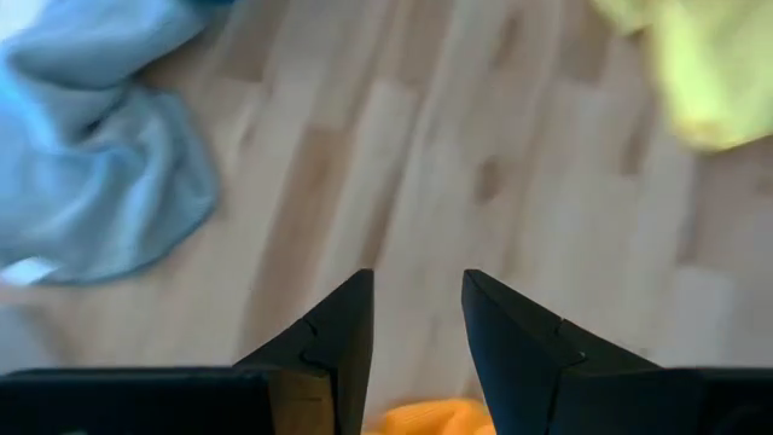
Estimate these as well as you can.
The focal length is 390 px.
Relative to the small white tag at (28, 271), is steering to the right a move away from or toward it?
Away from.
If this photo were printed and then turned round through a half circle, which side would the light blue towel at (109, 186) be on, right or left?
Right.
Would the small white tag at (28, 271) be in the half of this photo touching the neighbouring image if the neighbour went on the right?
No.
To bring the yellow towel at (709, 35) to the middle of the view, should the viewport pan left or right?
Right.
